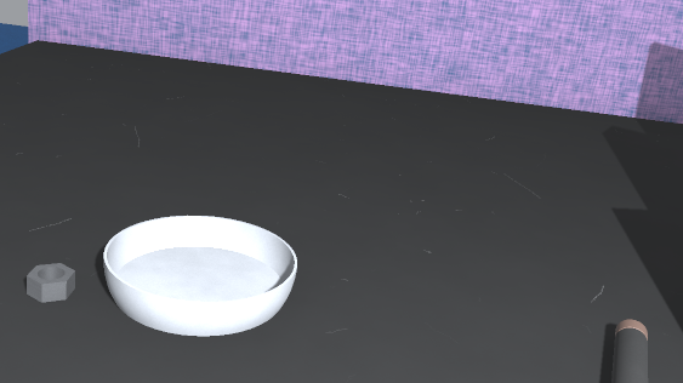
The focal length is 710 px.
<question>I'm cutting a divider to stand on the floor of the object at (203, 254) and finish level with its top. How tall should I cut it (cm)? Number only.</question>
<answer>1.7</answer>
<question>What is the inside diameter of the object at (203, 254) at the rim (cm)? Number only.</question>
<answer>9.4</answer>
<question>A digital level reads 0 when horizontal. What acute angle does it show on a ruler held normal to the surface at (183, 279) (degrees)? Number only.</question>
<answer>90</answer>
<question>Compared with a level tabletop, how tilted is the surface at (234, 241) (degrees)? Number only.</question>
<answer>74</answer>
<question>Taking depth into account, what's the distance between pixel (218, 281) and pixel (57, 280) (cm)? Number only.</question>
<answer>8.0</answer>
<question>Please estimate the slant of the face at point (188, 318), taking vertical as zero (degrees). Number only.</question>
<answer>10</answer>
